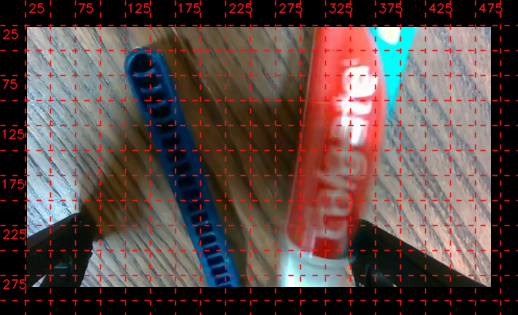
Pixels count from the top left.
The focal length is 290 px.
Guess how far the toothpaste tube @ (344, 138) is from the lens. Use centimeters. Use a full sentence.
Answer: From the viewpoint of this photo, the toothpaste tube @ (344, 138) is 7.7 cm away.
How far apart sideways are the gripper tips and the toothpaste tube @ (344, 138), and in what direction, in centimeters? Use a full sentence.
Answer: Relative to the jaws, the side-to-side position of the toothpaste tube @ (344, 138) is 3.5 cm right.
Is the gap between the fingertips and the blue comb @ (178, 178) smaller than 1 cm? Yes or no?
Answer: no
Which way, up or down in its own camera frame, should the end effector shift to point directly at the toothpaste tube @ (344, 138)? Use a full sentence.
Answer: Per the wrist feed, pointing the jaws at the toothpaste tube @ (344, 138) needs a move up.
